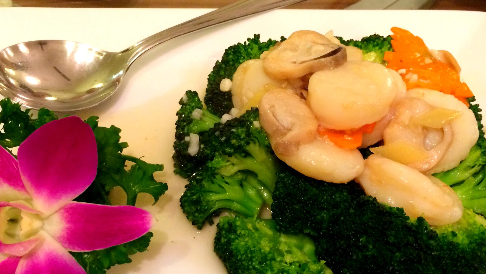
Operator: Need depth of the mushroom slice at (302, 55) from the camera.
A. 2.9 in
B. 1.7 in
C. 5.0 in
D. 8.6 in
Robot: D.
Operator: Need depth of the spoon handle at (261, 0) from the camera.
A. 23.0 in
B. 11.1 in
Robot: B.
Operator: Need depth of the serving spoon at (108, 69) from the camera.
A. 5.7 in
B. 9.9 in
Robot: B.
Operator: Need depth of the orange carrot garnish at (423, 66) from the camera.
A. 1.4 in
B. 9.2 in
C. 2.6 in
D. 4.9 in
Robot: B.
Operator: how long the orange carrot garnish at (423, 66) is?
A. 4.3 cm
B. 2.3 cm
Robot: A.
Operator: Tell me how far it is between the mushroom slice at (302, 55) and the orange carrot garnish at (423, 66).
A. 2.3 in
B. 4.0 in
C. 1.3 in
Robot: A.
